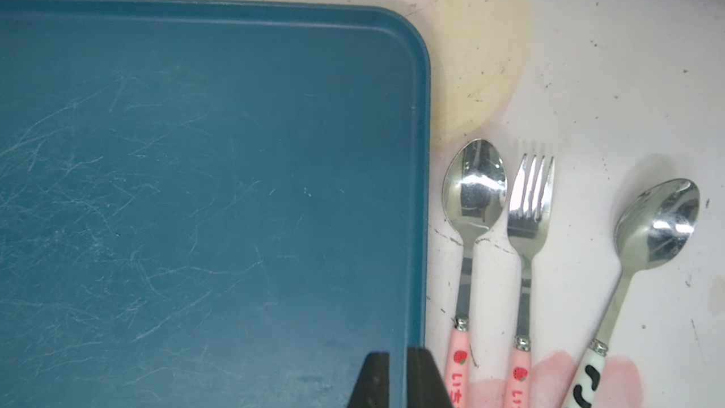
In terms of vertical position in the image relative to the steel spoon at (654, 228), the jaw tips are further down.
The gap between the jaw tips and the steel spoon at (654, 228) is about 7.2 inches.
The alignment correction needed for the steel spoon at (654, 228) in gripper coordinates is 5.6 inches right and 1.5 inches down.
